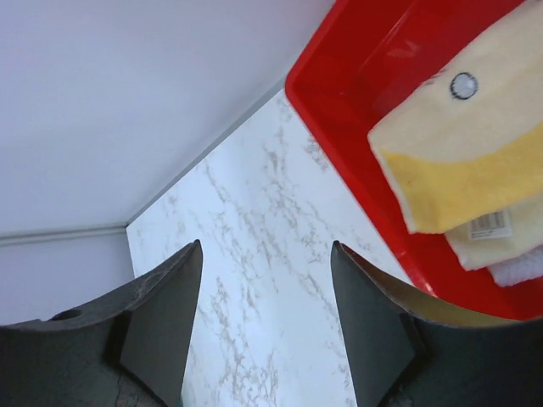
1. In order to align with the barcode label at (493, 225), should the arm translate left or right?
right
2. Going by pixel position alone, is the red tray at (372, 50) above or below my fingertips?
above
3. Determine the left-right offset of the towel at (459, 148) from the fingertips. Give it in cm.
right: 15.1cm
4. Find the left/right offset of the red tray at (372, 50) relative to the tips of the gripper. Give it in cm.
right: 11.1cm
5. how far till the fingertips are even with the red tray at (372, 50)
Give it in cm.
26.8cm
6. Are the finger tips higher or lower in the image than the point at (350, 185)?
lower
